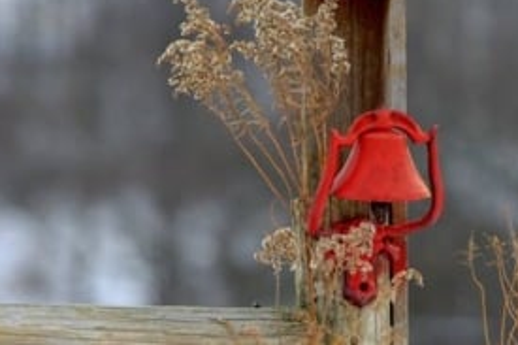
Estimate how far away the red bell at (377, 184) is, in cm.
995.1
